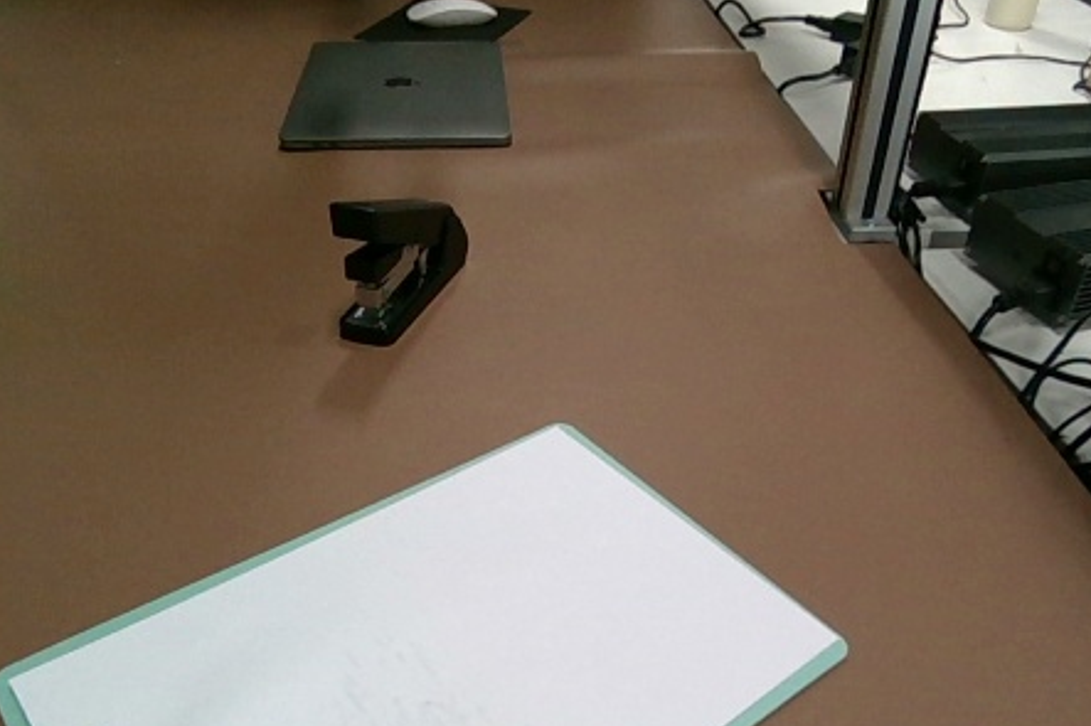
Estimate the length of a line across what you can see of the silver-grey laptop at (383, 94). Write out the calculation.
True span ≈ 21.4 cm
Edges: (293, 96), (505, 92)
Span in pixels = √((505 − 293)² + (96 − 92)²) = 212 px
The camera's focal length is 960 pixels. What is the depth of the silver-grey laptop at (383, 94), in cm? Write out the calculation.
Depth = focal length × true span ÷ span in pixels = 960 × 21.4 ÷ 212 = 96.9 cm
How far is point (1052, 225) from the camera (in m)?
0.698
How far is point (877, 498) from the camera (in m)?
0.526
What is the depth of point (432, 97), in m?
0.970
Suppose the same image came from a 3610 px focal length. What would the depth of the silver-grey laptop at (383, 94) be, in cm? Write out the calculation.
Depth = focal length × true span ÷ span in pixels = 3610 × 21.4 ÷ 212 = 364.4 cm
